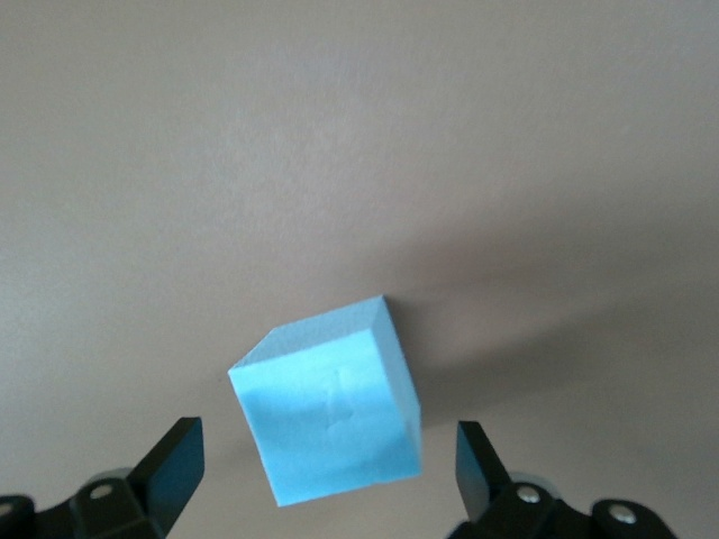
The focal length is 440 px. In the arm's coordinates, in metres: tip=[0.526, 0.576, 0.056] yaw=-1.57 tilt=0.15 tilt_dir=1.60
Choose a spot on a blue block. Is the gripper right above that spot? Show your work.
Blue block: pixel (326, 390)
Spot straight below the gripper: (333, 429)
Gap right in the picture ≈ 0.000 m
Gap up in the picture ≈ 0.020 m
Picture right, in the arm's axes = (cos(yaw), sin(yaw)) = (cos(-1.57), sin(-1.57)) = (0.001, -1.000)
Picture up, in the arm's axes = (-sin(yaw), cos(yaw)) = (1.000, 0.001)
Move = gap right × picture right + gap up × picture up = 0.000 × (0.001, -1.000) + 0.020 × (1.000, 0.001) = (0.020, 0.000) m
New position = tip + move = (0.526, 0.576) + (0.020, 0.000) = (0.546, 0.576) m
Distance to move = √(0.020² + 0.000²) = 0.02000 m
Lined up (within 0.02 m)? 0.02000 ≥ 0.02, so no
